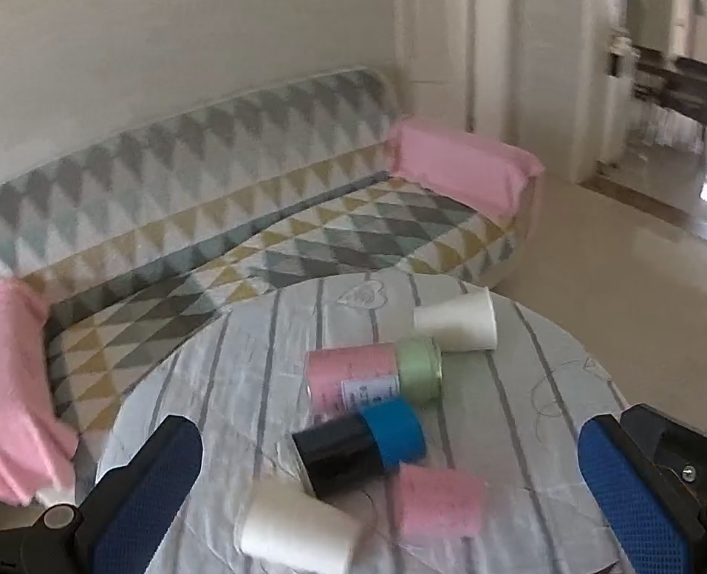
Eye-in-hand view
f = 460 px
Find the real distance, not the image one, between the spot at pixel (206, 572) and the spot at pixel (262, 66).
Around 1.62 metres.
Can you tell how far the spot at pixel (181, 264) is from the camera?
1.35 metres or so.
how far away is the spot at pixel (181, 264) from the spot at pixel (608, 377)
Best guess: 1.23 metres.
If I'm looking through this camera, how far away is the spot at pixel (212, 223)?
It's roughly 1.39 metres from the lens.
More than 0.16 metres between the camera and the spot at pixel (126, 551)? Return a boolean.
False
